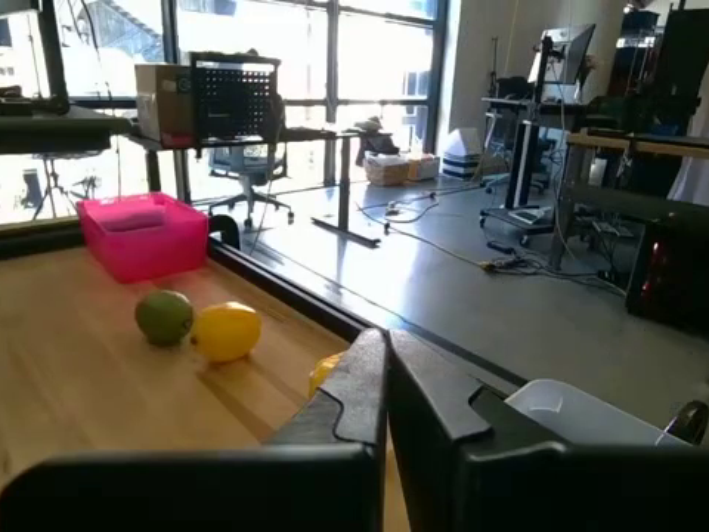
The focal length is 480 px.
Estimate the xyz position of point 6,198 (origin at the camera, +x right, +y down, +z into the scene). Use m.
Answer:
(-2.303, -0.444, 3.114)

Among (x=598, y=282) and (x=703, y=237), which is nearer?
(x=703, y=237)

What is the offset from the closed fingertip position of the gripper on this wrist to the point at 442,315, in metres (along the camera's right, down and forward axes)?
(0.448, 0.240, 2.403)

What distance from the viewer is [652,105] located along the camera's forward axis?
9.072 ft

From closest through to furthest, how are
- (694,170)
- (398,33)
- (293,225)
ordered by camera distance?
1. (694,170)
2. (293,225)
3. (398,33)

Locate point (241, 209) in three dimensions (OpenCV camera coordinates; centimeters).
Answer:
(-94.7, -47.4, 400.6)

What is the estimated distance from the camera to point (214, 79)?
2.393m

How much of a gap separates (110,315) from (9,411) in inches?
6.22

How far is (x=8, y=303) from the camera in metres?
0.505

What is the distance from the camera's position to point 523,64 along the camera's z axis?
5712 mm

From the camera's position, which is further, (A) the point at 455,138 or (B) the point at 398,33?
(A) the point at 455,138

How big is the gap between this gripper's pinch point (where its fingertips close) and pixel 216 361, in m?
0.334

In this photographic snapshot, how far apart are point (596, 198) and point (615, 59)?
106.4 centimetres

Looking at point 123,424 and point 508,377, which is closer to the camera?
point 123,424

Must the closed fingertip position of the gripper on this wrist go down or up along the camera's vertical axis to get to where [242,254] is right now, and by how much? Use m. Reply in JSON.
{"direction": "up", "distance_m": 0.033}

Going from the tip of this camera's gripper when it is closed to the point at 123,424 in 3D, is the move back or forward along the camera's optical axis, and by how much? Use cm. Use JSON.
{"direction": "forward", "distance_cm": 23.1}

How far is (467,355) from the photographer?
2.138 metres

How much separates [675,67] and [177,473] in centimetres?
348.9

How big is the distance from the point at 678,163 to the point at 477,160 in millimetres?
3020

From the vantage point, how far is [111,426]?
1.109ft

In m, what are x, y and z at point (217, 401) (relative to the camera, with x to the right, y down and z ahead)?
(-0.107, 0.105, 0.371)

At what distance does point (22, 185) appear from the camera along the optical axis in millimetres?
3162

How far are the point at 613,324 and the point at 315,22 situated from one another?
3.781 metres

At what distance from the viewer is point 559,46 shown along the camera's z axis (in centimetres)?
324.8

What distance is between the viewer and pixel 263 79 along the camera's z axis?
255.3 centimetres

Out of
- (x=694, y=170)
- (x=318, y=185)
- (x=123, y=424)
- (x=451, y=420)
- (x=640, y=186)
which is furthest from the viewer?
(x=318, y=185)

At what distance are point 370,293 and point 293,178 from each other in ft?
7.190
